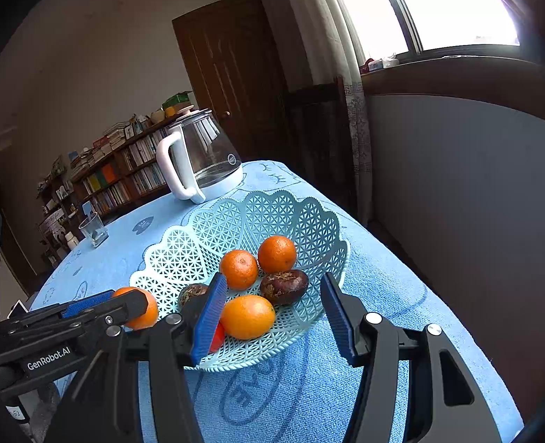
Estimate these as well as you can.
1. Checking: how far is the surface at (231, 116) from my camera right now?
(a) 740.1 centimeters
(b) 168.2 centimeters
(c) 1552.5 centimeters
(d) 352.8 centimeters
(b)
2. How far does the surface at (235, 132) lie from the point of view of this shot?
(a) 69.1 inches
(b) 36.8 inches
(a)
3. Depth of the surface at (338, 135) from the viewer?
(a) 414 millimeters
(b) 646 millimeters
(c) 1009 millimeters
(c)
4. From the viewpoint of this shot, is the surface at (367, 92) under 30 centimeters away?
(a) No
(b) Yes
(a)
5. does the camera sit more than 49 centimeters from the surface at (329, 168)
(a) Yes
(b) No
(a)
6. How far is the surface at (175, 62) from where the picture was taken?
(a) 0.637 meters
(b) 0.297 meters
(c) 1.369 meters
(c)
